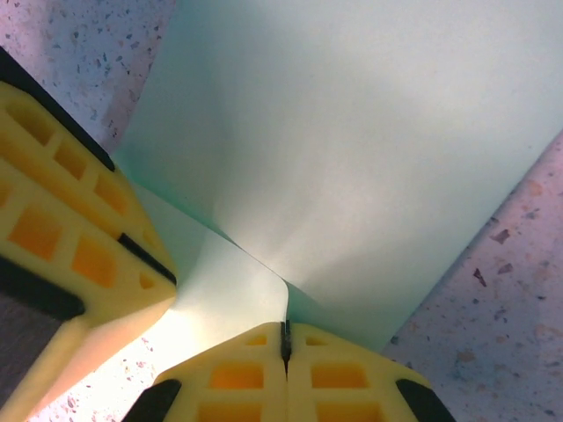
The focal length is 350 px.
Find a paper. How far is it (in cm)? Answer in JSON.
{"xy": [348, 138], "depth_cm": 8.2}
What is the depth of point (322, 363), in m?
0.069
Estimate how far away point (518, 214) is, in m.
0.072
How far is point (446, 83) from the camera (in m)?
0.073
